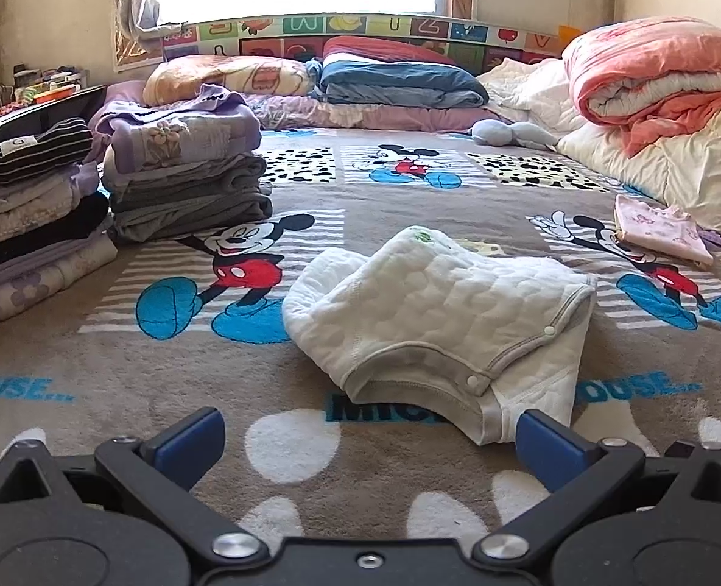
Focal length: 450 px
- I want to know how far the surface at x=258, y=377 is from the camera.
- Estimated at 38 centimetres.
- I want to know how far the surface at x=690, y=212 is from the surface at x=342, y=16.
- The distance is about 147 centimetres.
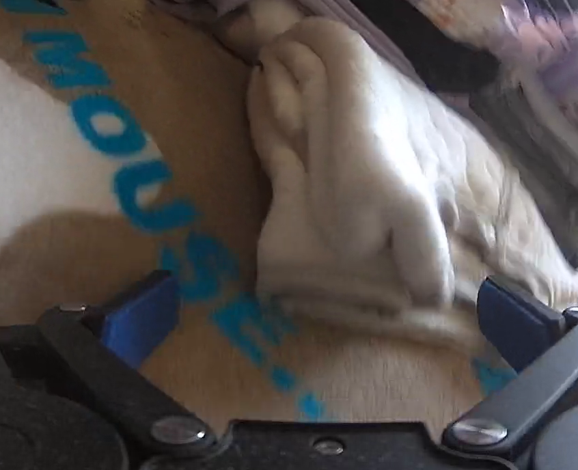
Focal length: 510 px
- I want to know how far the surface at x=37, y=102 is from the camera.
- Estimated at 16 centimetres.
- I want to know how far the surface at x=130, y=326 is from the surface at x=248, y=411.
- The distance is about 6 centimetres.
